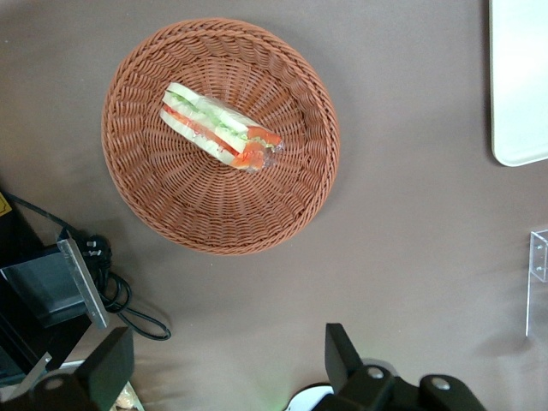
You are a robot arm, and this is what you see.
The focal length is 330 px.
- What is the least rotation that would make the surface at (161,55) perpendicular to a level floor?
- 26 deg
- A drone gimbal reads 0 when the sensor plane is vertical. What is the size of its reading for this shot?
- 67 deg
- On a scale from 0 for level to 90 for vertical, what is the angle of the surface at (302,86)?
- 66 deg
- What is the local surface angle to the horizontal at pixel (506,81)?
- 1 deg
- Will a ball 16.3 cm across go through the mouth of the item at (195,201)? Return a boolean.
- true
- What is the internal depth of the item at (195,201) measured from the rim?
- 4.2 cm
